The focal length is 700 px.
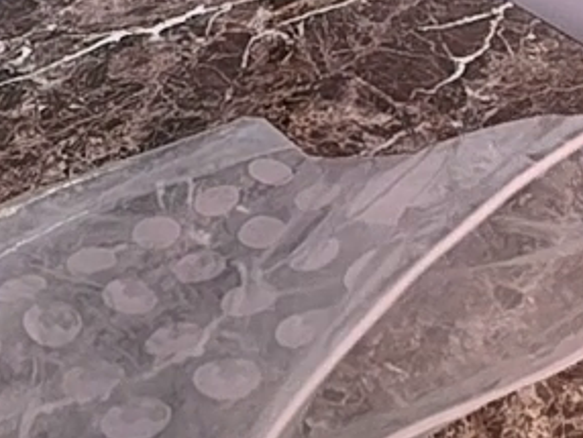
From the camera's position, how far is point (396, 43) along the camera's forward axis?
20.56 inches

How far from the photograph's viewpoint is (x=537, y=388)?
332 millimetres

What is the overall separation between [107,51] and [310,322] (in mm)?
266

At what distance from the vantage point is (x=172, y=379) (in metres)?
0.311

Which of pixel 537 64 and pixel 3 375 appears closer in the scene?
pixel 3 375

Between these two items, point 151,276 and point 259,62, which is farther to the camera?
point 259,62

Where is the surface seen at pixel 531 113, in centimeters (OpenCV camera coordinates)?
(17.4, -7.8, 48.5)

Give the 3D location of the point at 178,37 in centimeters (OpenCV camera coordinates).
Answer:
(-8.0, -13.5, 50.2)

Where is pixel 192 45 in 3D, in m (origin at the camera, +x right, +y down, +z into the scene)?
(-0.069, -0.127, 0.497)

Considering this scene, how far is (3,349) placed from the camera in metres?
0.313

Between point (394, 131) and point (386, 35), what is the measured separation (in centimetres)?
11.5

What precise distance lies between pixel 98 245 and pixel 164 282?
0.143 ft

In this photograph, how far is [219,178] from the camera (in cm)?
40.4

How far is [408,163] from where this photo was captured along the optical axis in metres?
0.429

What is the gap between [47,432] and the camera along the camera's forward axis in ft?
0.939

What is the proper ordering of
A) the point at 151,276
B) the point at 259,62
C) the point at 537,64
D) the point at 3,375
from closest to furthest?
the point at 3,375 → the point at 151,276 → the point at 259,62 → the point at 537,64

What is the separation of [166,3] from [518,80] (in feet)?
0.912

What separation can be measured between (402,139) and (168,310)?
0.643 ft

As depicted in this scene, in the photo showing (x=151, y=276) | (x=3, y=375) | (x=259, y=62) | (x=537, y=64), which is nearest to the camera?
(x=3, y=375)

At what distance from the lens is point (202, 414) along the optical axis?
300 mm

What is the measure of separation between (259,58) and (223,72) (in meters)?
0.031

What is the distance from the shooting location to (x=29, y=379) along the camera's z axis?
0.304 meters

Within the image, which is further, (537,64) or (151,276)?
(537,64)
